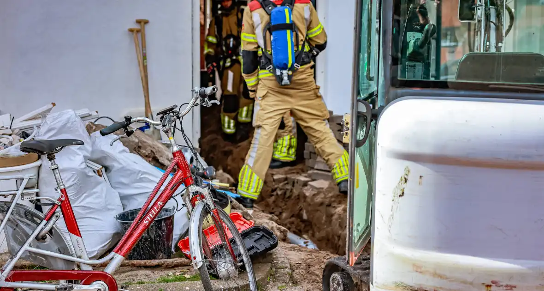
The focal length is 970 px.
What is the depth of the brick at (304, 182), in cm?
1203.1
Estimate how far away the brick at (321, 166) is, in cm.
1206.2
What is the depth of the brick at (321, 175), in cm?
1197.7
